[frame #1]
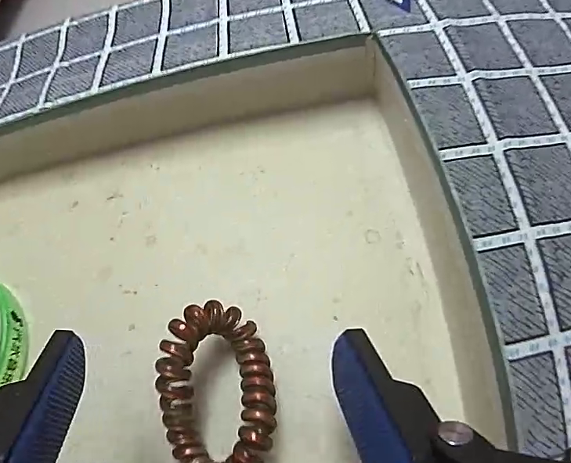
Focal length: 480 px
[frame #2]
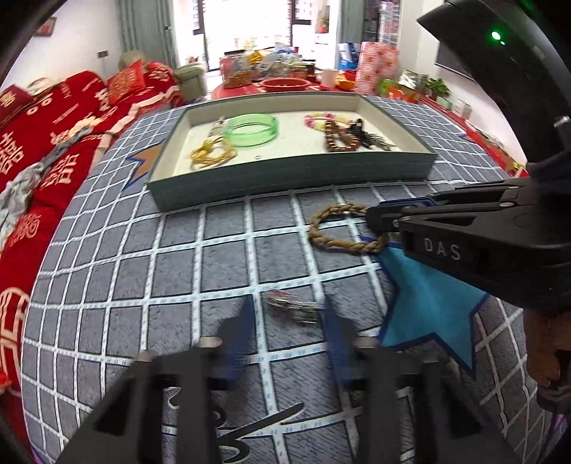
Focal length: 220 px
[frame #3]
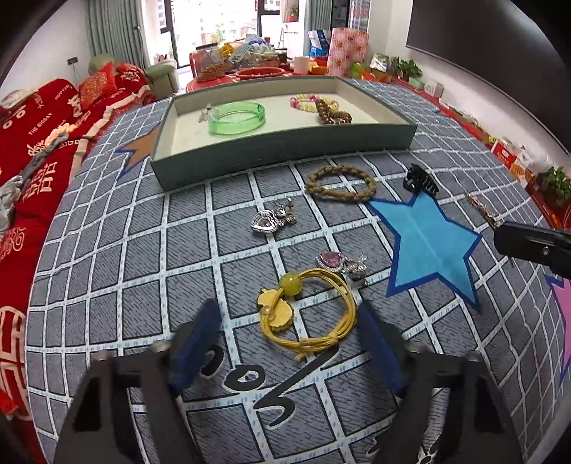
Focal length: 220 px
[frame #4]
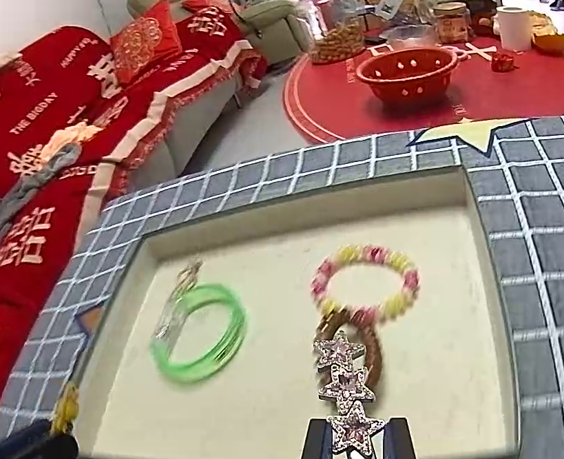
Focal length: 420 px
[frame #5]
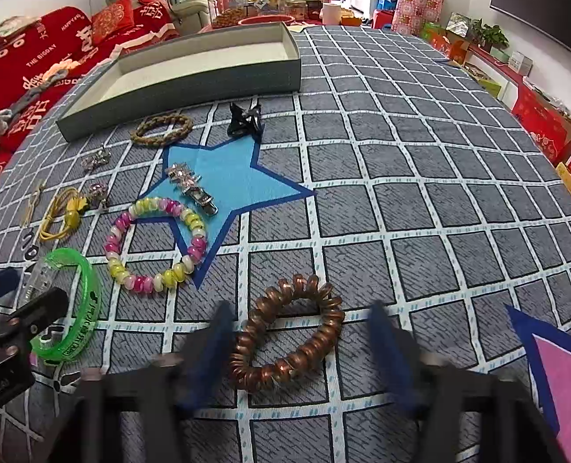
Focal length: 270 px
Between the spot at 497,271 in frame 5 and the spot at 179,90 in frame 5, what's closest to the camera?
The spot at 497,271 in frame 5.
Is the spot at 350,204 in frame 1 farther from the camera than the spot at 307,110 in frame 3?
No.
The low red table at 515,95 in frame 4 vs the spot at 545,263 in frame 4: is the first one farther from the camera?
Yes.
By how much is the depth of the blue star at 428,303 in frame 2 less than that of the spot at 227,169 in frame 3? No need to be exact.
57 millimetres.
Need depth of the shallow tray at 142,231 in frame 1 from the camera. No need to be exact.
191 millimetres.
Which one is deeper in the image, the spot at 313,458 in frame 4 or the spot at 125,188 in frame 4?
The spot at 125,188 in frame 4.
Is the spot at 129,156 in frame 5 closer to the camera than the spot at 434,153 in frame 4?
Yes.
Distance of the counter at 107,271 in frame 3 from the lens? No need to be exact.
129 millimetres.
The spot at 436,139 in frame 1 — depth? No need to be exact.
197 millimetres.
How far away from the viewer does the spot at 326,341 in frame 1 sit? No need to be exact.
160 millimetres.
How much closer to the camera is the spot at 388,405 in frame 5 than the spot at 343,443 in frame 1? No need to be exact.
48 millimetres.
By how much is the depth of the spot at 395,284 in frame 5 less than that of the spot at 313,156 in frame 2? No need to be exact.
34 millimetres.
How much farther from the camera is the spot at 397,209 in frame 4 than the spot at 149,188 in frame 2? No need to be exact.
161 millimetres.
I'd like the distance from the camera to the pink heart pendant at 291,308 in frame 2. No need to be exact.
123 millimetres.
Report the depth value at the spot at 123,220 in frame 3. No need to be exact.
156 millimetres.
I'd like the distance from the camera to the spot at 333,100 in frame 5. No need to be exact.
230 millimetres.
